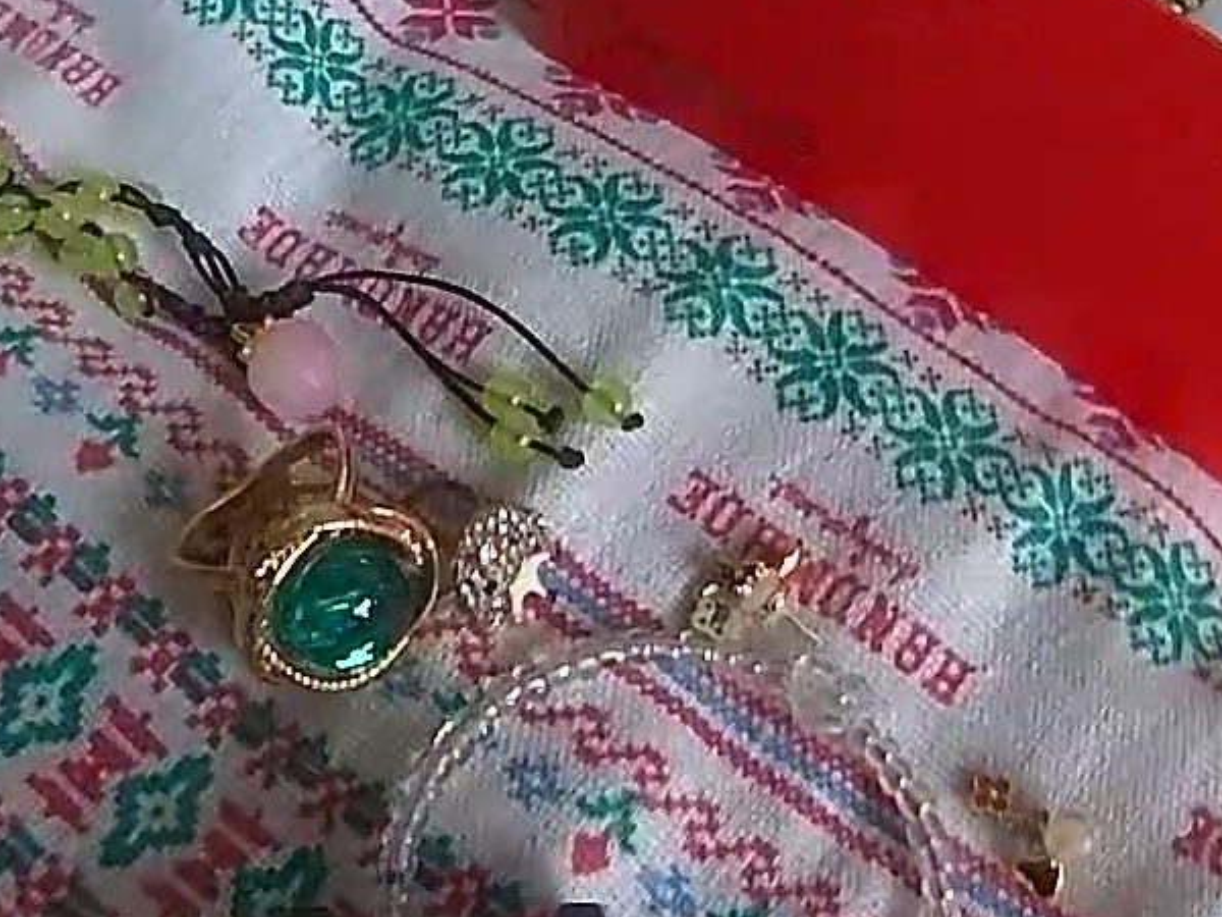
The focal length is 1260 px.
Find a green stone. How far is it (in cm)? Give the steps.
Pixel: (345, 604)
Edges: (291, 661), (406, 546)
Size in pixels = √((406 − 291)² + (661 − 546)²) = 163 px
Real size ≈ 1.6 cm
Depth = focal length × real size / size in pixels = 1260 × 1.6 / 163 = 12.4 cm
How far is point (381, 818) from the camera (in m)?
0.125
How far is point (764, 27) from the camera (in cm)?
13.9
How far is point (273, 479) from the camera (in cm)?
13.9
